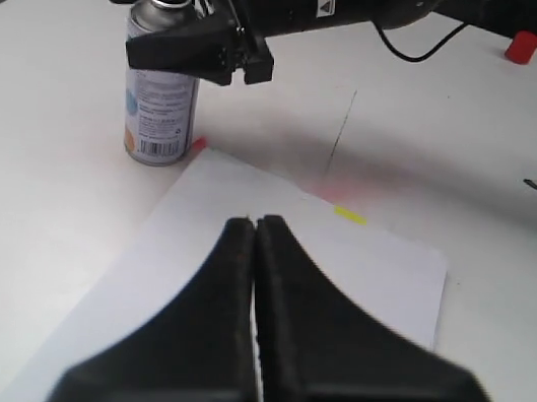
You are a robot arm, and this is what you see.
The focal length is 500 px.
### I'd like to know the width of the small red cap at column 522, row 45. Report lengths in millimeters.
Somewhere near 35 millimeters.

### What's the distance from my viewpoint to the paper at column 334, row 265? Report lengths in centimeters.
Roughly 40.0 centimeters.

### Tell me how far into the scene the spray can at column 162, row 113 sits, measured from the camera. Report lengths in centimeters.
About 39.7 centimeters.

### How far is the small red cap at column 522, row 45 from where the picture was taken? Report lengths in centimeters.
Approximately 72.1 centimeters.

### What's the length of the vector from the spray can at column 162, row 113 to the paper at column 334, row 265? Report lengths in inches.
About 7.2 inches, straight-line.

